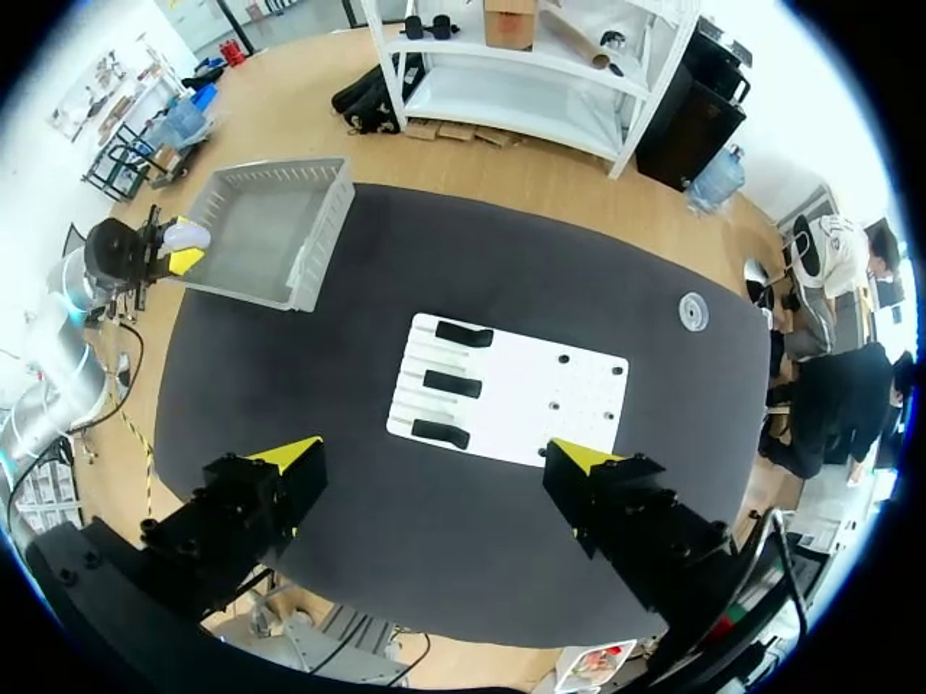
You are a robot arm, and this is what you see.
how wide would u say the board is -> around 15.9 centimetres
Please compute the straight-line distance between the box near (268,233) and the board near (557,398). -> around 53.1 centimetres
Need the closer of the board and the box to the camera. -> the board
